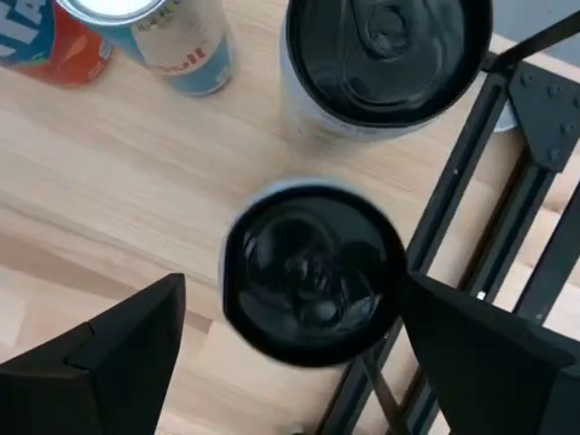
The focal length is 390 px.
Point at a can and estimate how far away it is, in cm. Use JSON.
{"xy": [170, 32], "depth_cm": 15.0}
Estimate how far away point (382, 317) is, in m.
0.111
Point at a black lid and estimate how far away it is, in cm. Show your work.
Location: (388, 54)
Edges: (293, 63), (480, 63)
Span in the image = 480 - 293 = 187 px
Actual span ≈ 5.2 cm
Distance from the camera = focal length · actual span / span in the image = 390 · 5.2 / 187 = 10.8 cm
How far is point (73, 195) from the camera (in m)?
0.275
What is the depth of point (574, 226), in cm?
12.9
